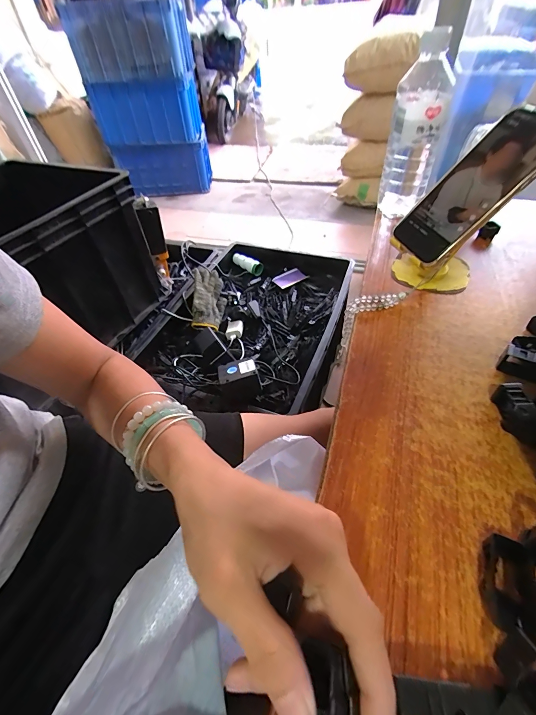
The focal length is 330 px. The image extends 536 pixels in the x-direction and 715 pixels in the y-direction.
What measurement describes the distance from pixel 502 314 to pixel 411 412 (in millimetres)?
181

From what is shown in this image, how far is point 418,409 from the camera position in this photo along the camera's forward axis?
290 mm

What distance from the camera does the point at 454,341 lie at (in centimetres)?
34.2

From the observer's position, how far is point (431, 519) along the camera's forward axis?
230 mm

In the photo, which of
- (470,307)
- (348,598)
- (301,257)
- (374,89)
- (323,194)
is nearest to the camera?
(348,598)

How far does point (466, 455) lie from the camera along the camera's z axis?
0.850 ft

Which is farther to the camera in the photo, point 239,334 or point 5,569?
point 239,334

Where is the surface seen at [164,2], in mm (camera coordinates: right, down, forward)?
(-510, -1749, 1612)

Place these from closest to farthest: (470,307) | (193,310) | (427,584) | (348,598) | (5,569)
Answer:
(348,598), (427,584), (5,569), (470,307), (193,310)

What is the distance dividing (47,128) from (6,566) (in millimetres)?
2778

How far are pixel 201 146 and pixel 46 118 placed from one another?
1.014 m

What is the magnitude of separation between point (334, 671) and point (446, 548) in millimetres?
131

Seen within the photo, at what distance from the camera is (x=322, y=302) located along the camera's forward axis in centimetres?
92.4

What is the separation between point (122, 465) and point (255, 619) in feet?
0.921

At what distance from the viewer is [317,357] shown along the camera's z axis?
0.730m

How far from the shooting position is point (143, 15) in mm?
1632

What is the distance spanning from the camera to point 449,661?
0.594ft

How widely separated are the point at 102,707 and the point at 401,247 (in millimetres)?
492

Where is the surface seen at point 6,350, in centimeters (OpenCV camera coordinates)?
(-18.3, -0.5, 22.9)

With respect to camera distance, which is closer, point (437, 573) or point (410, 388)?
point (437, 573)

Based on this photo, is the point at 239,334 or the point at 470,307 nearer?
the point at 470,307

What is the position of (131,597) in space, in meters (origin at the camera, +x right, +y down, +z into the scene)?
(-0.100, 0.177, 0.241)

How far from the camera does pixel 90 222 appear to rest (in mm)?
635
